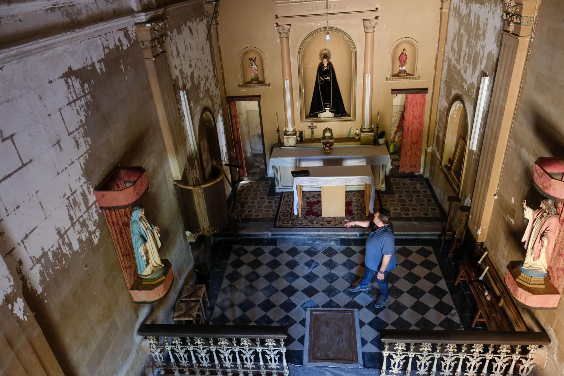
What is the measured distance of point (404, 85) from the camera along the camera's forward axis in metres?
9.78

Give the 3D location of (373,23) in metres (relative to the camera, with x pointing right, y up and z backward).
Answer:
(2.19, 3.92, -9.12)

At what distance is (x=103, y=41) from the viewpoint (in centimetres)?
457

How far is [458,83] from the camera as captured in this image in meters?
7.97

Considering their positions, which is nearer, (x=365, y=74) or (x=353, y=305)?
(x=353, y=305)

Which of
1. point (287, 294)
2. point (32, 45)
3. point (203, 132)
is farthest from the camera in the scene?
point (203, 132)

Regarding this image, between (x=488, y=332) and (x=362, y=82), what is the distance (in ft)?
22.8

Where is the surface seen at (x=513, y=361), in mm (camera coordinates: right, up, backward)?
(2729, -2041, -4500)

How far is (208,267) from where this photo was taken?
7836 millimetres

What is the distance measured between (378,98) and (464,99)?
2.80 meters

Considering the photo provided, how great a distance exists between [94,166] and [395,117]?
429 inches

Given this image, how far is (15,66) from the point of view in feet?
10.5

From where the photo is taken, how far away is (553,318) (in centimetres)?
441

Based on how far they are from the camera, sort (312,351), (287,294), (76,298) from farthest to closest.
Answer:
(287,294) → (312,351) → (76,298)

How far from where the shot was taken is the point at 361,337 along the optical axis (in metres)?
5.94

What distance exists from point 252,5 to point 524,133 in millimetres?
6832

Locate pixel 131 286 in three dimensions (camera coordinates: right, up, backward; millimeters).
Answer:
(-1880, -1229, -4766)

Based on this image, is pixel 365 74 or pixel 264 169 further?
pixel 264 169

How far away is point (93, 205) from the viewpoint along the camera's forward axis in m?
4.28

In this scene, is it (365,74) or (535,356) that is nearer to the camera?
(535,356)

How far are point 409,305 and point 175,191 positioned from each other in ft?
14.6

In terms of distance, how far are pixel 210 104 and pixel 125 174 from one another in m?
4.51

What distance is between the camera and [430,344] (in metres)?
4.38
